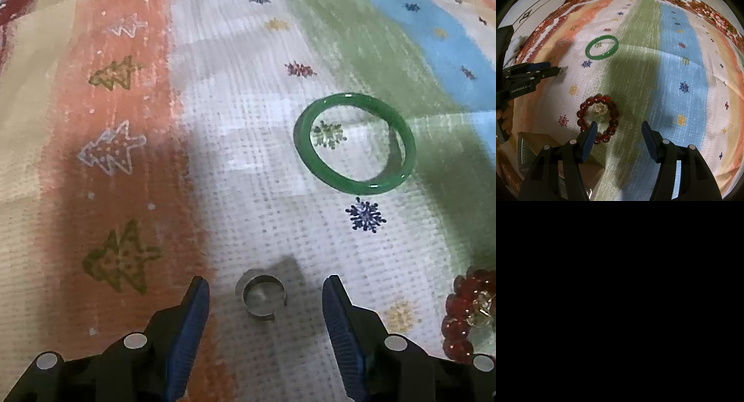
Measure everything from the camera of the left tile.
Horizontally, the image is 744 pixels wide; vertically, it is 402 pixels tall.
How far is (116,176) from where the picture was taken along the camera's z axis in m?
0.163

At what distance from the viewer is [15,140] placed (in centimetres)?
17.2

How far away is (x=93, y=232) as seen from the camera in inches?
5.84

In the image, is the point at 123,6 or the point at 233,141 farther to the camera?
the point at 123,6

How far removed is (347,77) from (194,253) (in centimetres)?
16.7

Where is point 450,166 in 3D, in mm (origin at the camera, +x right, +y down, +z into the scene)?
(140, -25, 180)

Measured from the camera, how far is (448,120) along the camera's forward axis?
0.199 m

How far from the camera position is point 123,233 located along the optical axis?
150mm

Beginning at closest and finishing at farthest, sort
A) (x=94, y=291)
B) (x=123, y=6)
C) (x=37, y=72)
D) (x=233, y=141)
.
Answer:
(x=94, y=291)
(x=233, y=141)
(x=37, y=72)
(x=123, y=6)

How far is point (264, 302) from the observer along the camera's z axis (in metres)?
0.138

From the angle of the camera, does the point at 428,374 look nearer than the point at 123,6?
Yes

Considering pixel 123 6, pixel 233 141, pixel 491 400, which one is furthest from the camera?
pixel 123 6

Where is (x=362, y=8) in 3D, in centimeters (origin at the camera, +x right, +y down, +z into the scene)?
(11.7, -20.4, 26.1)

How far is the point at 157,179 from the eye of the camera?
0.164 metres

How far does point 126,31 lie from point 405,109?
234 mm

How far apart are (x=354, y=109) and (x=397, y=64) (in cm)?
8.2

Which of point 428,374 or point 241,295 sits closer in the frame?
point 428,374

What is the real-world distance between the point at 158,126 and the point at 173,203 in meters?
0.053

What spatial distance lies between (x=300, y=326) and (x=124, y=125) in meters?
0.152

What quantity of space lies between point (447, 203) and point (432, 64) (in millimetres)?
152

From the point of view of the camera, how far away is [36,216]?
149mm

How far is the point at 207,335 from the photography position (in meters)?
0.130

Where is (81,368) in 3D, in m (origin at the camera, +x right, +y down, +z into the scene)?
(-0.048, 0.047, 0.069)
